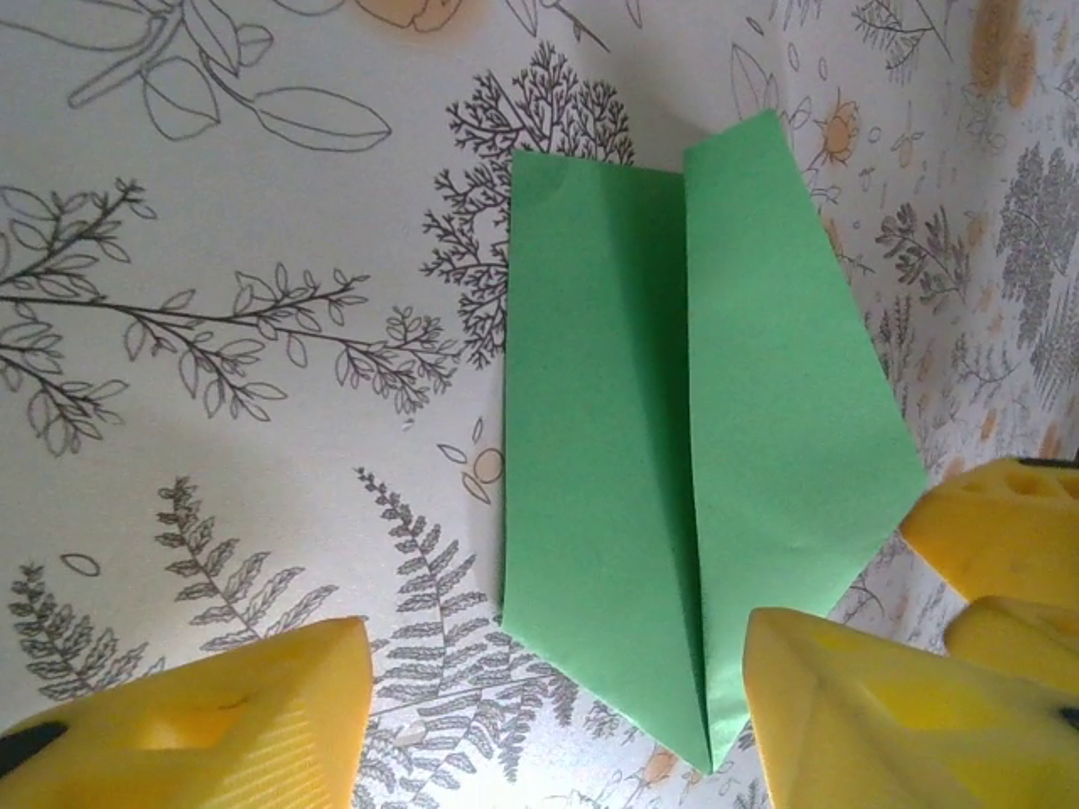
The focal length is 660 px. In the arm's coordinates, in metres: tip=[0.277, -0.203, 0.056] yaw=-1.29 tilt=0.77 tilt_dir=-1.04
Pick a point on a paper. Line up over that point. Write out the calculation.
Paper: at (702, 408)
Going straight down, the gripper lands at: (406, 547)
Offset right in the picture ≈ 0.071 m
Offset up in the picture ≈ 0.015 m
Picture right, in the arm's axes = (cos(yaw), sin(yaw)) = (cos(-1.29), sin(-1.29)) = (0.277, -0.961)
Picture up, in the arm's axes = (-sin(yaw), cos(yaw)) = (0.961, 0.277)
Move = offset right × picture right + offset up × picture up = 0.071 × (0.277, -0.961) + 0.015 × (0.961, 0.277) = (0.034, -0.064) m
Target = tip + move = (0.277, -0.203) + (0.034, -0.064) = (0.311, -0.267) m
Length of the move = √(0.034² + (-0.064)²) = 0.072 m
Lined up before the move (within 0.02 m)? 0.072 ≥ 0.02, so no
